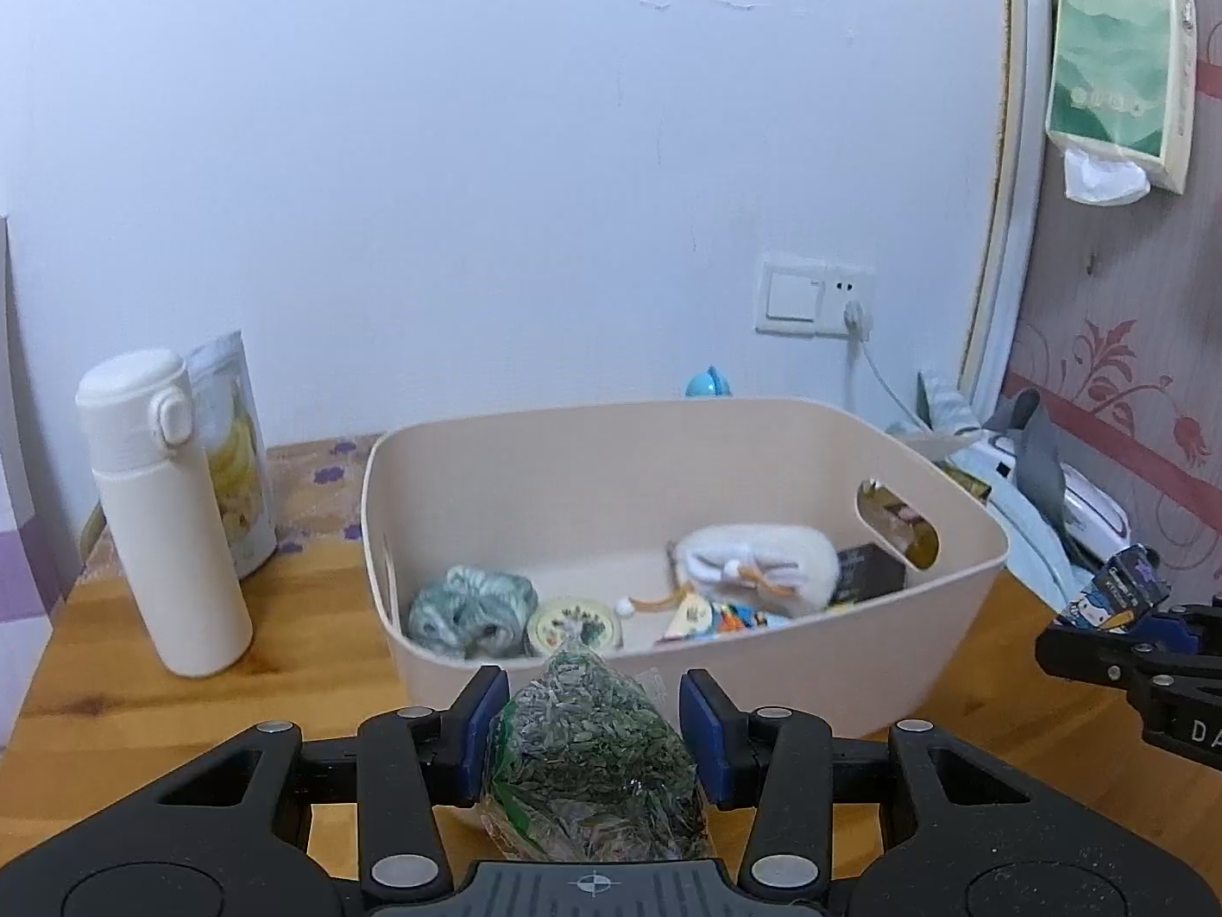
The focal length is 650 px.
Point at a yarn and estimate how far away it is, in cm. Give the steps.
Location: (474, 612)
Endpoints: (410, 603), (527, 624)
Span in the image = sqrt((527 - 410)^2 + (624 - 603)^2) = 119 px
True span: about 6.4 cm
Distance = focal length * true span / span in the image = 650 * 6.4 / 119 = 35.0 cm
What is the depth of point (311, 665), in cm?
33.8
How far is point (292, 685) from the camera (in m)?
0.33
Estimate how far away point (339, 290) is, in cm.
52.8
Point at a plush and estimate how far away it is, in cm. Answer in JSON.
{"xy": [759, 565], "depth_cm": 36.2}
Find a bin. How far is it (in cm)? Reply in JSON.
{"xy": [771, 655], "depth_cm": 21.6}
